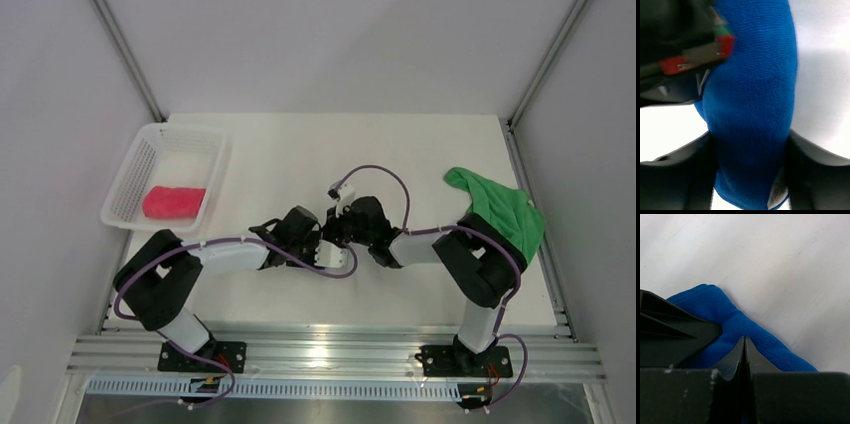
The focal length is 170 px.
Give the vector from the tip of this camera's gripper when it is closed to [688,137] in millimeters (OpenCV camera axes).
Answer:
(-74, 24, 68)

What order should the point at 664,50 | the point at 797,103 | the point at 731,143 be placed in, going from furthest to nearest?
the point at 797,103, the point at 731,143, the point at 664,50

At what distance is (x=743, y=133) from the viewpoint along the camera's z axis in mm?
102

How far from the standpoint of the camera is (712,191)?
0.379ft

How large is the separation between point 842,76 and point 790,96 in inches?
1.65

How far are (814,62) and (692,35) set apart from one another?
0.096 m

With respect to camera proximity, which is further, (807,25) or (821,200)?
(807,25)

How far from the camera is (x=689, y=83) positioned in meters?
0.103

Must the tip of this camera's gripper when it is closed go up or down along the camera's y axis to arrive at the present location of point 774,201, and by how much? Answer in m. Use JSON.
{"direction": "down", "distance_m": 0.047}

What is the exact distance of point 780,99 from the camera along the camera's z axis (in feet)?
0.318

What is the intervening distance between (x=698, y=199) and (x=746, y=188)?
37 mm

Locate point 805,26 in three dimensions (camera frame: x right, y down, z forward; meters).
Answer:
(0.039, -0.050, 0.110)

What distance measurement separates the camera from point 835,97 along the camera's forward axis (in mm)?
119

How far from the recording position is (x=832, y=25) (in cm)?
10.3

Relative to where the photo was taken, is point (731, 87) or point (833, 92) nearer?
point (731, 87)

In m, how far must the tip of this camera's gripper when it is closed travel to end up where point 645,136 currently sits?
0.195

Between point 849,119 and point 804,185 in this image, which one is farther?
point 849,119

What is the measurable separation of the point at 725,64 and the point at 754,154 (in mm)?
56

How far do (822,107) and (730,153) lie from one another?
0.242 ft

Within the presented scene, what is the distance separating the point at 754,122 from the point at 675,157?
0.044 metres

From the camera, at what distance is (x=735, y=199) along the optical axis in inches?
4.86

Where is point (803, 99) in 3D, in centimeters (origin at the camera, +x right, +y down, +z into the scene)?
(4.4, -0.4, 13.0)

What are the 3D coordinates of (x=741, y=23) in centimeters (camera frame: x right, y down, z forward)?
(-0.2, -3.9, 8.4)

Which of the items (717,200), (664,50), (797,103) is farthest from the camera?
(717,200)

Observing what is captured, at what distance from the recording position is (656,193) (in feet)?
0.187

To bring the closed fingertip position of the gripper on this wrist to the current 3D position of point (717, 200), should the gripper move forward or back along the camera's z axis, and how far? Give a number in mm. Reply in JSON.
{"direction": "forward", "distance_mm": 99}

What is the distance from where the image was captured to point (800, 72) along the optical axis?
0.123m
